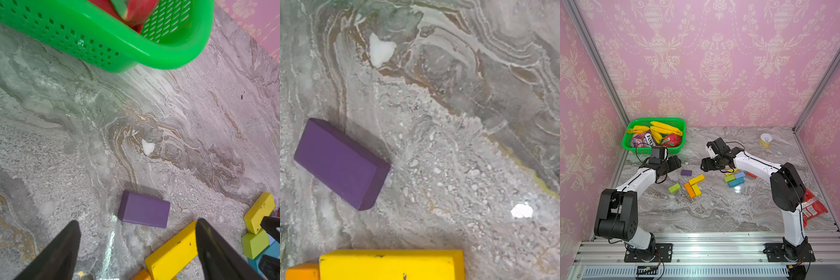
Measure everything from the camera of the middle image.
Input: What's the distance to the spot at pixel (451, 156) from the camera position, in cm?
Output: 17.8 cm
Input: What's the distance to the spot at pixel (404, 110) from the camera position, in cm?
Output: 19.4 cm
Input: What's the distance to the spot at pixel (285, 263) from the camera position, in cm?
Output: 23.0 cm
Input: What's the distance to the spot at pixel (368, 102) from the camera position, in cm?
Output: 20.6 cm
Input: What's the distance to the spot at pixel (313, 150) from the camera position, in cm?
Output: 20.4 cm
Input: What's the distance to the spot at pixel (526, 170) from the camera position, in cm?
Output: 15.7 cm
